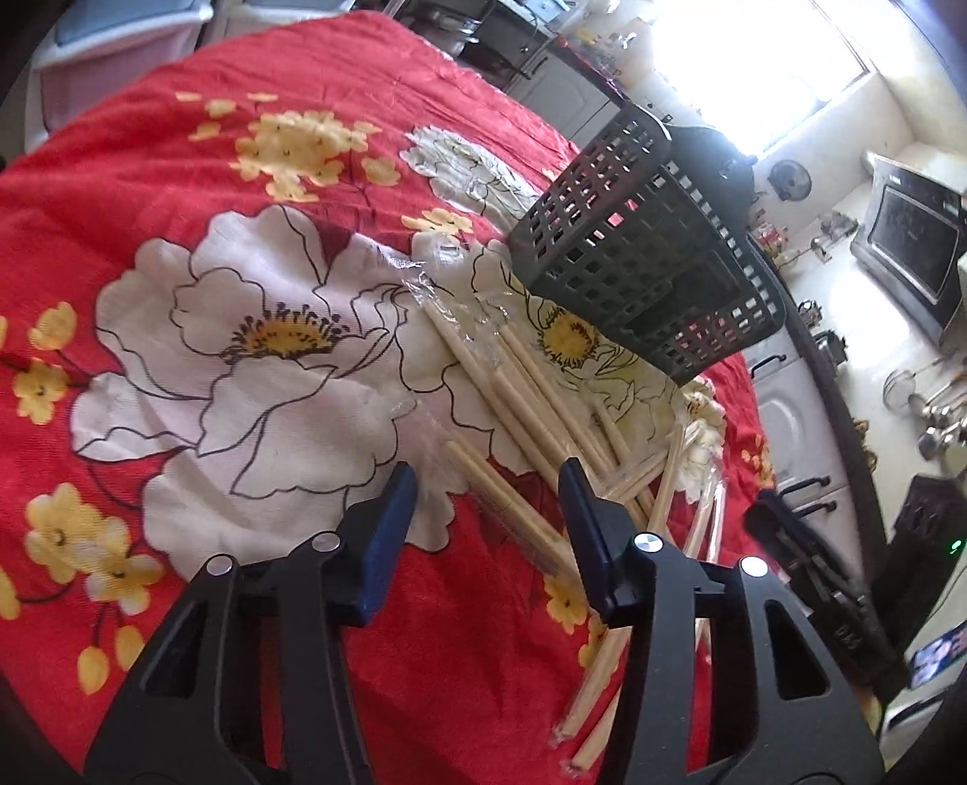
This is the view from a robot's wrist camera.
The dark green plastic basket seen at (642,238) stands 14.1 cm high.
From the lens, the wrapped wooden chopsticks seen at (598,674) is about 11.2 cm away.
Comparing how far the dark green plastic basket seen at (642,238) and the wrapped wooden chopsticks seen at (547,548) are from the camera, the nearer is the wrapped wooden chopsticks.
